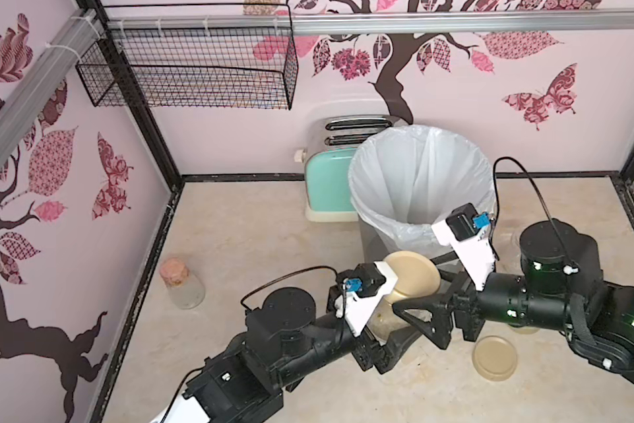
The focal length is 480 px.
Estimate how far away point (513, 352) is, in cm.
92.6
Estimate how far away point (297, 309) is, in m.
0.509
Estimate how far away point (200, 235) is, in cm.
111.4
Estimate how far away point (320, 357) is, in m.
0.564
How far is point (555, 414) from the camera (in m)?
0.865
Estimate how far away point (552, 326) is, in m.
0.514
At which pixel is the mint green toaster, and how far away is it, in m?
(328, 164), 1.025 m
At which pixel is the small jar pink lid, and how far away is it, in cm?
(184, 286), 93.8 cm
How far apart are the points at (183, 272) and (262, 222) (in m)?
0.262
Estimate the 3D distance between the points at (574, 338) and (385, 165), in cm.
56.3
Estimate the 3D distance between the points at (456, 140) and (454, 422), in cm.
52.0
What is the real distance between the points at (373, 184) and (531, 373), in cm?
47.2
